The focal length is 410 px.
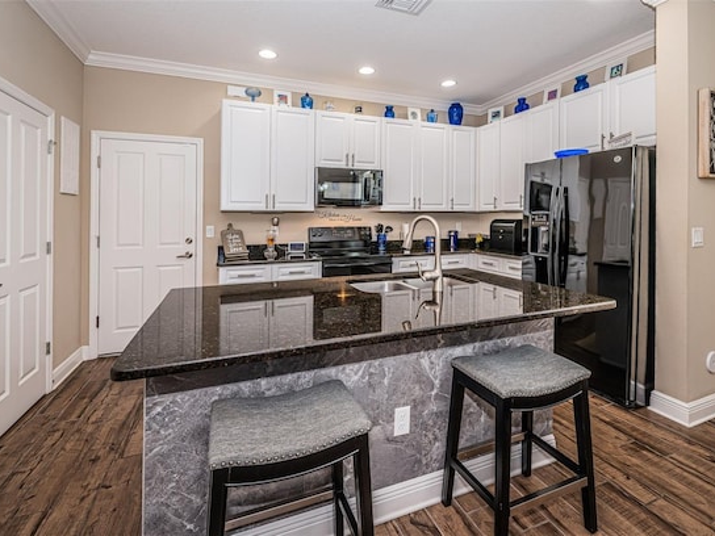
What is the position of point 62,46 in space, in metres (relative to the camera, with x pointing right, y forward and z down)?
(-2.28, 3.13, -1.71)

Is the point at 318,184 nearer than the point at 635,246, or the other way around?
the point at 635,246

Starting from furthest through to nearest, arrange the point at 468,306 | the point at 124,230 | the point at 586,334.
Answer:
the point at 124,230 → the point at 586,334 → the point at 468,306

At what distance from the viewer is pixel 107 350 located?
12.2 ft

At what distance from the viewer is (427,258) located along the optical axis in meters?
4.42

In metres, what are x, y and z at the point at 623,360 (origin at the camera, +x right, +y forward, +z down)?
(1.78, 2.76, 0.62)

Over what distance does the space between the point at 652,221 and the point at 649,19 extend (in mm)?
1559

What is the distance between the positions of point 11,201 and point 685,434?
4256 millimetres

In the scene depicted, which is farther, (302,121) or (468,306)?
(302,121)

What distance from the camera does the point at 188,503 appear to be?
1.34 meters

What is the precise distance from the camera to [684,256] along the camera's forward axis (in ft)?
8.39

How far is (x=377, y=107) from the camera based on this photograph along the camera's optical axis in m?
4.60

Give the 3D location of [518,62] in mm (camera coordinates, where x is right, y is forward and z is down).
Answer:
(1475, 3757, -1885)

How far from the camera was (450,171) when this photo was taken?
4679 mm

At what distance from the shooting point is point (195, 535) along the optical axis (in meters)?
1.36

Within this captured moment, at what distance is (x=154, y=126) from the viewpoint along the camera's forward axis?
3.78 m

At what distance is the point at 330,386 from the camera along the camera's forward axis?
4.62ft

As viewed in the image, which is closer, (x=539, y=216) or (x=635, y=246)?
(x=635, y=246)

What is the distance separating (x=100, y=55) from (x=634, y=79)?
4.37 m

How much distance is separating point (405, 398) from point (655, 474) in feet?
4.58

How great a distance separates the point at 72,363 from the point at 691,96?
4.89 m

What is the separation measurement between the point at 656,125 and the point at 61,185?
4.27 metres

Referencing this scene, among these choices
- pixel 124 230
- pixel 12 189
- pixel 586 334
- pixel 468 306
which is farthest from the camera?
pixel 124 230
